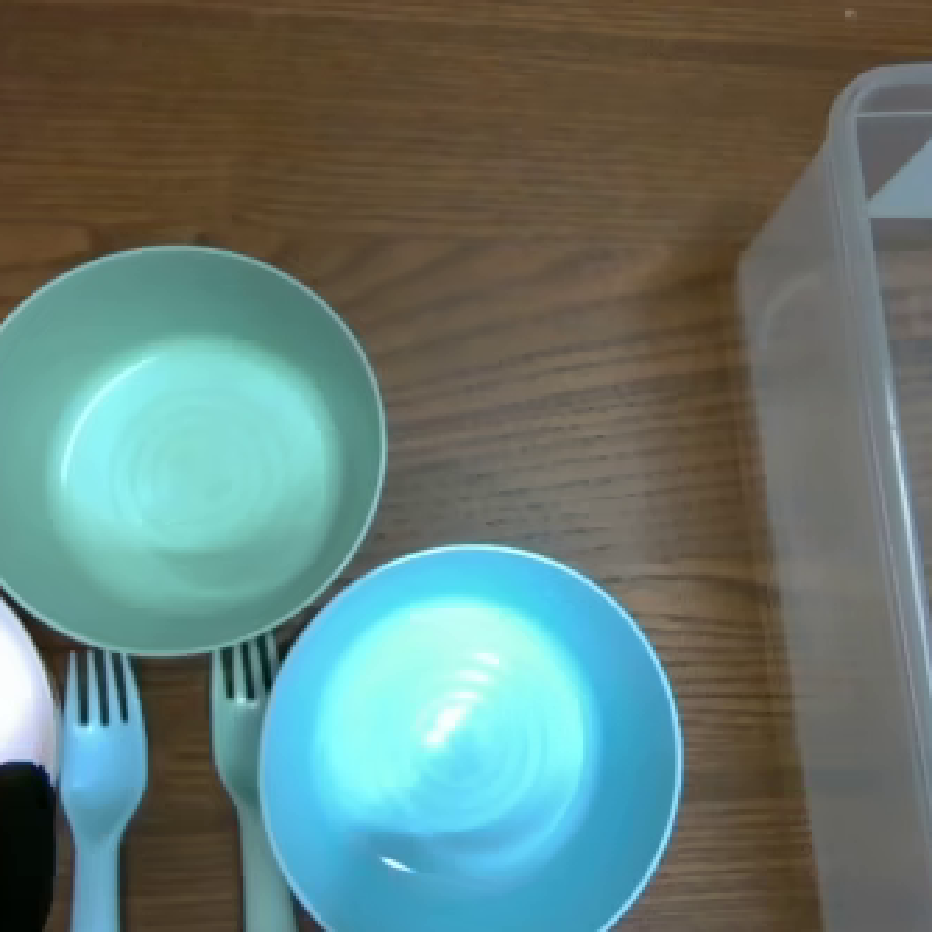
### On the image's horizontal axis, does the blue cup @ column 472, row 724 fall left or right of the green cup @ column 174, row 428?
right

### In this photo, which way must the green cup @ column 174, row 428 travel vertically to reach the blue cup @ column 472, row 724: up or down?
down

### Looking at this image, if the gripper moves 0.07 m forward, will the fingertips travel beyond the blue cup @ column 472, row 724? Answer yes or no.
No.

